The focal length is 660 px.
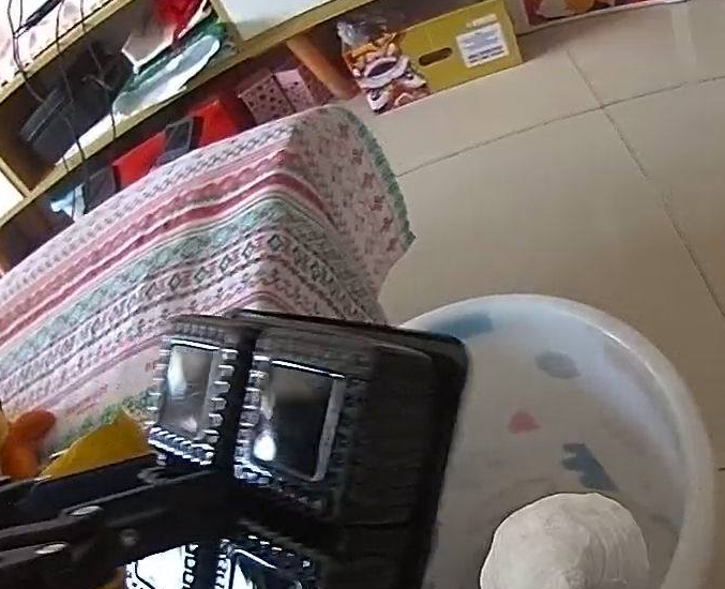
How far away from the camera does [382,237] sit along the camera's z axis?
0.622 metres

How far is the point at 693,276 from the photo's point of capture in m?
0.626

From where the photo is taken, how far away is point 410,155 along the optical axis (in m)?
1.001

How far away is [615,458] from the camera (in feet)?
1.066

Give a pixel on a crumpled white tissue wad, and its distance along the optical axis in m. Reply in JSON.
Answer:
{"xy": [567, 571], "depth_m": 0.108}

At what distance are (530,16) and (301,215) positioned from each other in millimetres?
893

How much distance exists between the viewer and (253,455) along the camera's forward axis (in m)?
0.181

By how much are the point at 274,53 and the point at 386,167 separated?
739 millimetres

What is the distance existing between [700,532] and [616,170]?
68.4 centimetres

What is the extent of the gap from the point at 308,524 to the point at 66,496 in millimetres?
99

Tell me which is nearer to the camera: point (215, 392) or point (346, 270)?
point (215, 392)

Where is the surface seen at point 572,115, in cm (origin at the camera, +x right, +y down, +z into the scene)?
(28.6, -27.1, 90.6)

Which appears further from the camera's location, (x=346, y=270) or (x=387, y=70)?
(x=387, y=70)

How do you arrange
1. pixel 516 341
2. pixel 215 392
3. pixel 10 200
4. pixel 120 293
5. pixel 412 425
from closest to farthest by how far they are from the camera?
1. pixel 412 425
2. pixel 215 392
3. pixel 516 341
4. pixel 120 293
5. pixel 10 200

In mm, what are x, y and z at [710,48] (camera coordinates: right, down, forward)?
(514, -427, 908)

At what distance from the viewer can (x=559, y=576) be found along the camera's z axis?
107 millimetres

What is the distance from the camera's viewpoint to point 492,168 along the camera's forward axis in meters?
0.892

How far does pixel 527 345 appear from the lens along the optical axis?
0.960 feet

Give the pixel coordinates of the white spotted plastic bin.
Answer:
(642, 432)
